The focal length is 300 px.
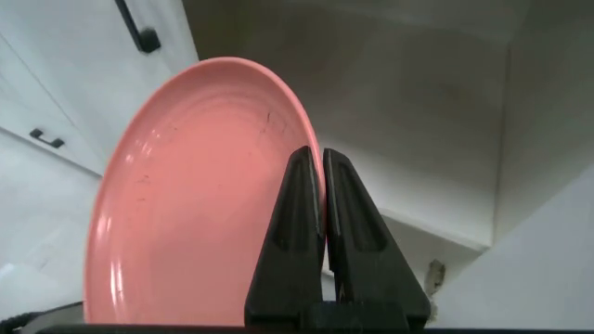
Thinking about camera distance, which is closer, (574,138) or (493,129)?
(574,138)

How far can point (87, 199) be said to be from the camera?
3.005 feet

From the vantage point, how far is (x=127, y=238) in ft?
0.63

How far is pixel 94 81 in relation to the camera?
429mm

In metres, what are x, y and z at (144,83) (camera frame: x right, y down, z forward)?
(-0.186, -0.103, 0.370)

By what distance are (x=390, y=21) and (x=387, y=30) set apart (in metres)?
0.02

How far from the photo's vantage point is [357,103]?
556mm

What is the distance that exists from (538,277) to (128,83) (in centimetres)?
49.3

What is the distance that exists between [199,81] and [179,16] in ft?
0.50

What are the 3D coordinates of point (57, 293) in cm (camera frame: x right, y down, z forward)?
(-60.5, 32.3, 75.7)

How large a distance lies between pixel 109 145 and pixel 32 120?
0.31 metres

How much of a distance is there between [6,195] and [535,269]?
1326 millimetres

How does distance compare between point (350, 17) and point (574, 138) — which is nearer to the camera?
point (574, 138)

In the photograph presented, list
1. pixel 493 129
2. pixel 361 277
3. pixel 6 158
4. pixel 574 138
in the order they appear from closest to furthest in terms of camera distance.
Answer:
pixel 361 277 → pixel 574 138 → pixel 493 129 → pixel 6 158

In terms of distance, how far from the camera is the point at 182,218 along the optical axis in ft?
0.59

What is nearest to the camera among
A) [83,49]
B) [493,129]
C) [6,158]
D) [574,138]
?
[574,138]

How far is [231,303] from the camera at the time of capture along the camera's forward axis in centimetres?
14.7

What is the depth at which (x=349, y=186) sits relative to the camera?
4.06 inches

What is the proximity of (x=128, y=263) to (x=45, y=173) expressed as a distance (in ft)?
3.59

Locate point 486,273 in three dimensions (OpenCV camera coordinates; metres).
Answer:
(0.231, 0.129, 0.360)

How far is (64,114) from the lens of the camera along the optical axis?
1.951 feet

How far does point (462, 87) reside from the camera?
56.6 cm

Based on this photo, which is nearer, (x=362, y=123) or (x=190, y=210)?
(x=190, y=210)
